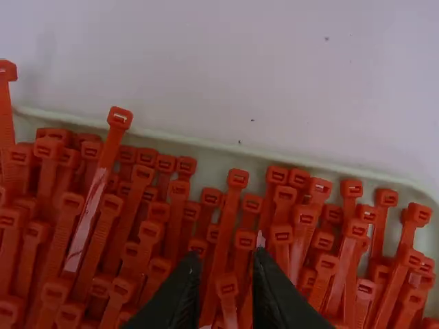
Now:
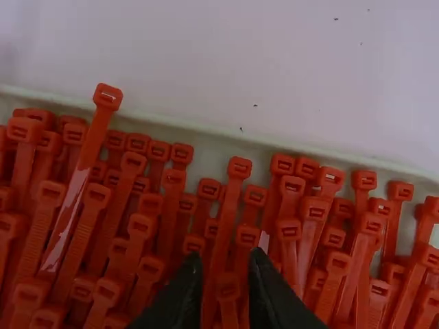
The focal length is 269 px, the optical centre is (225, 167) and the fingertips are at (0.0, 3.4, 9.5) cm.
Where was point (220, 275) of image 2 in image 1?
[221, 274]
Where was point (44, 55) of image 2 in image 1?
[62, 79]
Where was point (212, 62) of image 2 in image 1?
[213, 80]
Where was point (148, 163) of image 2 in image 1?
[156, 175]
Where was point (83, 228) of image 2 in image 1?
[99, 234]
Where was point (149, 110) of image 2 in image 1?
[156, 126]
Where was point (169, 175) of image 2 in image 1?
[175, 185]
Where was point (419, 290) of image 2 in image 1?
[401, 289]
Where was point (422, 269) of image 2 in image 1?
[404, 269]
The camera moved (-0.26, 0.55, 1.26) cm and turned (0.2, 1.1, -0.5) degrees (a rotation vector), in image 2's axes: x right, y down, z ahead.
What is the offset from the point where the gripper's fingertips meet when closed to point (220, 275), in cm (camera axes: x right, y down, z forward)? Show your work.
In image 1: (221, 274)
Lens distortion: small
Without the rotation = (221, 274) rotated by (-0.2, -1.1, 0.5) degrees = (215, 275)
Shift in x = 215 − 220 = -5 px, too small to triangulate
Depth by eye ≈ 10.3 cm
Right of the camera = (x − centre x) × depth / focal length = (220 − 225) × 10.3 / 269 = -0.2 cm
Down from the camera = (y − centre y) × depth / focal length = (275 − 167) × 10.3 / 269 = 4.1 cm
Offset = (right, down, depth) − fingertips = (-0.2, 4.1, 10.3) − (0.0, 3.4, 9.5) = (-0.2, 0.7, 0.8) cm
Between the fingers? maybe
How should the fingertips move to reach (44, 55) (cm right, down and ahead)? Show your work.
In image 1: (62, 79)
Lens distortion: small
Without the rotation = (62, 79) rotated by (-0.2, -1.1, 0.5) degrees = (56, 78)
Shift in y = 78 − 55 = 23 px
Pixels from centre = 78 − 167 = -89 px
Depth = (focal length × move down − pixels from centre × move ahead) / shift = (269 × 0.55 − (-89) × 1.26) / 23 = (147.95 − (-112.14)) / 23 = 260.09 / 23 = 11.3 cm
Right of the camera = (x − centre x) × depth / focal length = (44 − 225) × 11.3 / 269 = -7.6 cm
Down from the camera = (y − centre y) × depth / focal length = (55 − 167) × 11.3 / 269 = -4.7 cm
Offset = (right, down, depth) − fingertips = (-7.6, -4.7, 11.3) − (0.0, 3.4, 9.5) = (-7.6, -8.1, 1.8) cm
Between the fingers? no
